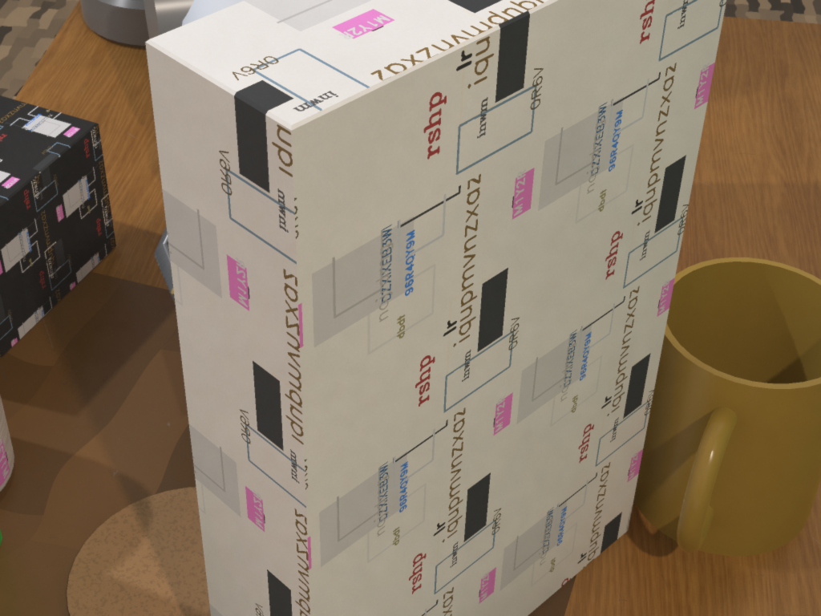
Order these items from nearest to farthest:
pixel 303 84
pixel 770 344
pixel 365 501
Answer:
1. pixel 303 84
2. pixel 365 501
3. pixel 770 344

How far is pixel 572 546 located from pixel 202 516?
0.176 m

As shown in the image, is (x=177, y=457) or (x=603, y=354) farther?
(x=177, y=457)

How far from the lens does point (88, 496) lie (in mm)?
620

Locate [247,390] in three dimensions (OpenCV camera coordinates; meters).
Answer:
(-0.048, 0.024, 0.402)

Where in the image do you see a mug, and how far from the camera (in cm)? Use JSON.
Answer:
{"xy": [734, 414], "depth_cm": 54.9}

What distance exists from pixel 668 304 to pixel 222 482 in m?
0.188

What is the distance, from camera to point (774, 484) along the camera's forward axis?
1.885 ft

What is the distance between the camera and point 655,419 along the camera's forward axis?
0.587 m

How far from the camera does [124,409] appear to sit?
2.177 feet

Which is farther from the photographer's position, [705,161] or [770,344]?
[705,161]

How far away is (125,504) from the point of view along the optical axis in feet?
2.024

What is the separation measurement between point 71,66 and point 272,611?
0.549m

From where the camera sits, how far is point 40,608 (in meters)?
0.572

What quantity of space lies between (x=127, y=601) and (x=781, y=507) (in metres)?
0.278

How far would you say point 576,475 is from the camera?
0.540 meters

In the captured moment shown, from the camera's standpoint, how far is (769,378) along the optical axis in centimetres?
63.5

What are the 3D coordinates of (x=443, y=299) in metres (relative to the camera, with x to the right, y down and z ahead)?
(0.010, -0.002, 0.408)
